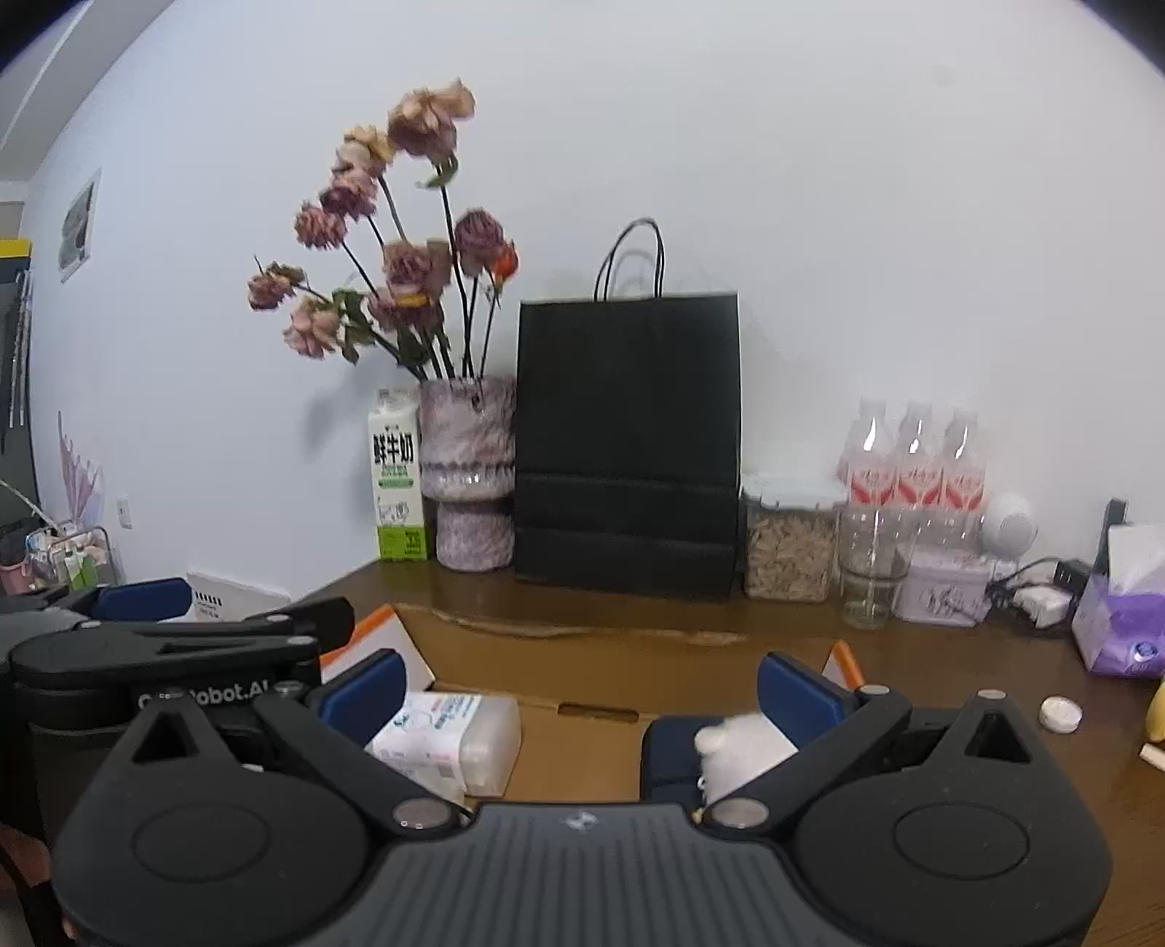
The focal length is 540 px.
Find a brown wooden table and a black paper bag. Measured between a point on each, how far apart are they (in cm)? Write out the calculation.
Brown wooden table: at (911, 656), depth ~ 42.6 cm
Black paper bag: at (627, 445), depth ~ 57.2 cm
Gap across the image ~ 33.0 cm
Depth gap = 57.2 - 42.6 = 14.6 cm
Total distance = sqrt(gap across the image**2 + depth gap**2) = sqrt(33.0**2 + 14.6**2) = 36.1 cm
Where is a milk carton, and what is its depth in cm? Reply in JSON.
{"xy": [397, 485], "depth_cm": 69.2}
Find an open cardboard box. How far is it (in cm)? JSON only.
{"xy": [583, 649], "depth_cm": 36.8}
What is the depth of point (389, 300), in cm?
50.7
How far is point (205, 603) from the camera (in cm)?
107.8
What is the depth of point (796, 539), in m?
0.541
